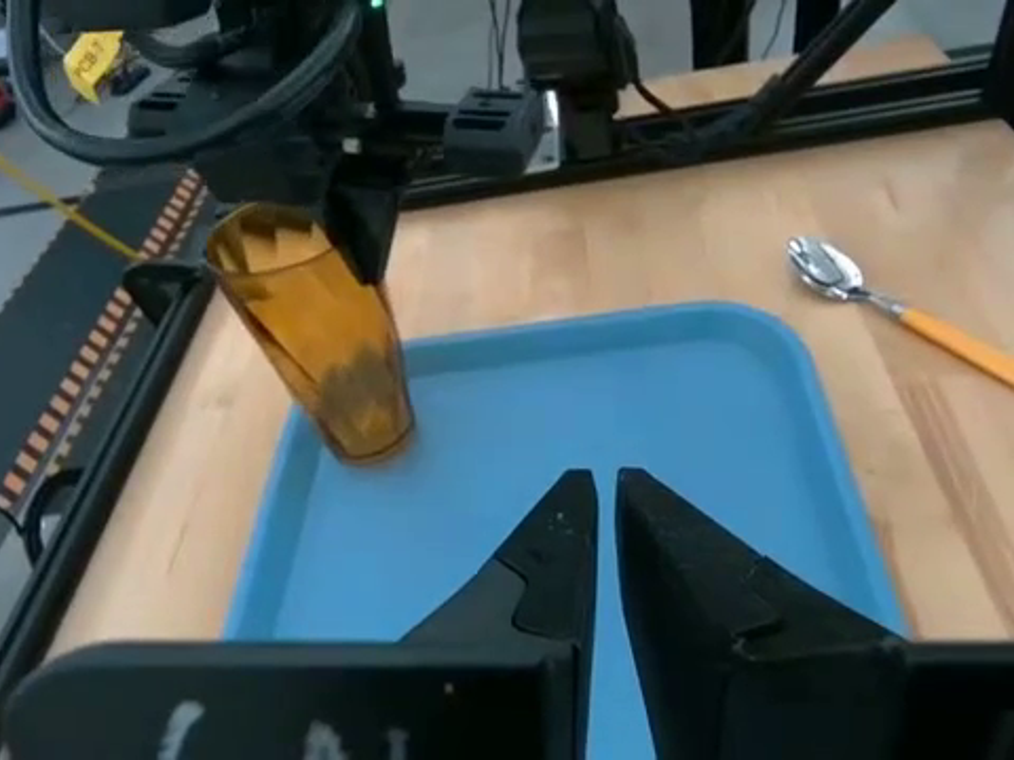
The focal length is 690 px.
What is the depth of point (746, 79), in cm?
72.5
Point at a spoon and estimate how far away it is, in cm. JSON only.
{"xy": [829, 273], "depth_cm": 51.0}
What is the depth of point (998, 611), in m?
0.343
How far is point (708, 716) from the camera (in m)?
0.067
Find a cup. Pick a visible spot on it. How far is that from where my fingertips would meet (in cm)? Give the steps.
Where the fingertips would meet: at (614, 507), depth ≈ 11.0 cm
Cup: at (317, 317), depth ≈ 38.3 cm
Ahead = object depth - fingertip depth = 38.3 - 11.0 = 27.3 cm
Right of the fingertips ≈ -14.1 cm
Down from the fingertips ≈ -5.8 cm
Total distance = √(ahead² + right² + down²) = √(27.3² + (-14.1)² + (-5.8)²) = 31.3 cm
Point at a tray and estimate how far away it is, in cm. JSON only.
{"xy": [674, 391], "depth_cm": 47.2}
